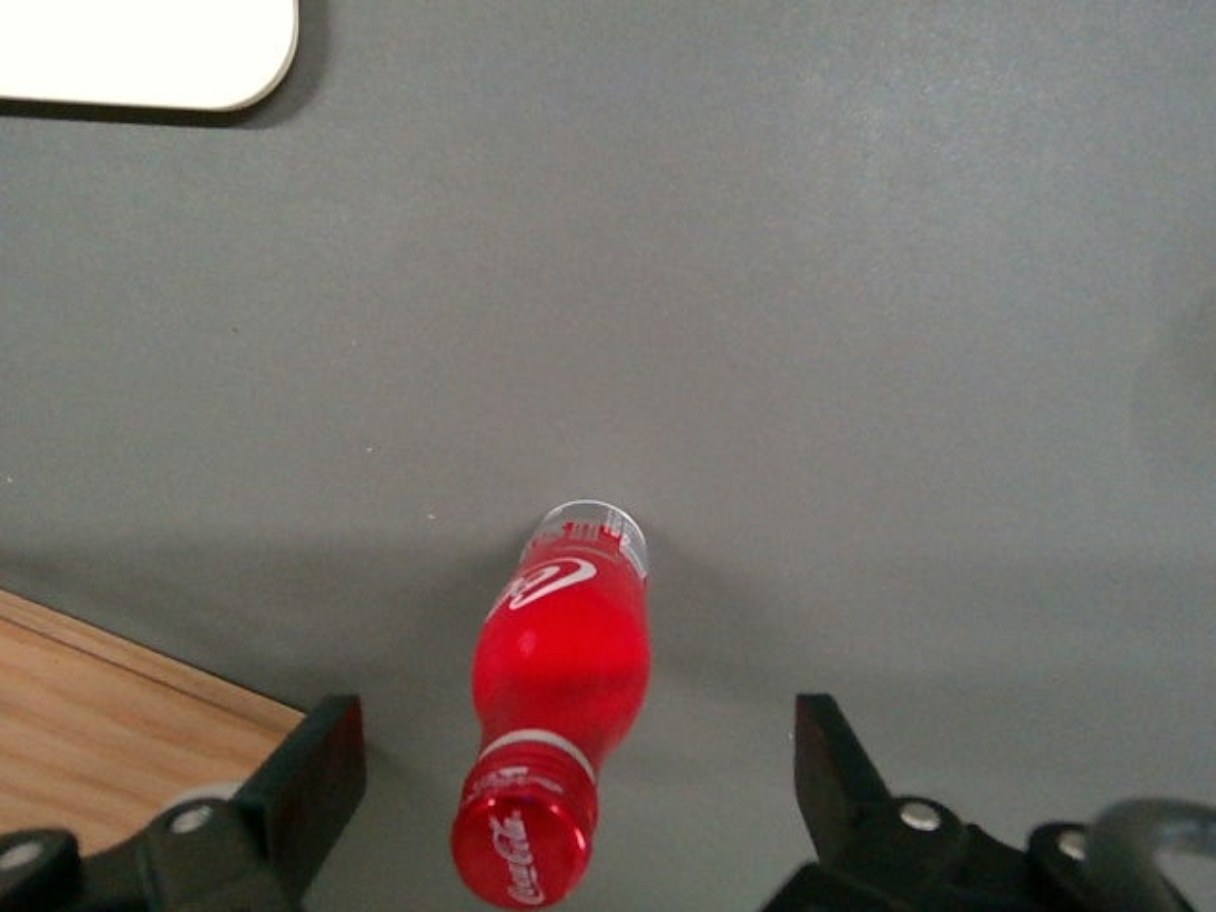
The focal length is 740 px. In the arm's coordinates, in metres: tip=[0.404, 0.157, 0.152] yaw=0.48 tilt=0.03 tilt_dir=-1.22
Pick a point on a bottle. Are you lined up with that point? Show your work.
Bottle: pixel (563, 646)
Going straight down, the gripper lands at: (581, 633)
Error right in the picture: about -0.005 m
Error up in the picture: about -0.002 m
Picture right, in the arm's axes = (cos(yaw), sin(yaw)) = (cos(0.48), sin(0.48)) = (0.887, 0.462)
Picture up, in the arm's axes = (-sin(yaw), cos(yaw)) = (-0.462, 0.887)
Move = error right * picture right + error up * picture up = -0.005 * (0.887, 0.462) + (-0.002) * (-0.462, 0.887) = (-0.004, -0.004) m
Target = tip + move = (0.404, 0.157) + (-0.004, -0.004) = (0.400, 0.153) m
Distance to move = sqrt((-0.004)^2 + (-0.004)^2) = 0.006 m
Lined up (within 0.02 m)? 0.006 < 0.02, so yes
